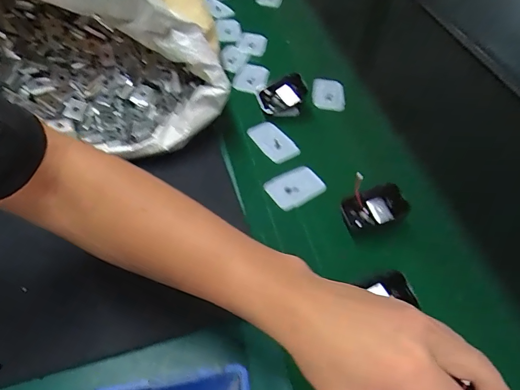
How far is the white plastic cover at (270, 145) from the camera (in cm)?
51.8
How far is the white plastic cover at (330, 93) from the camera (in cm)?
59.9
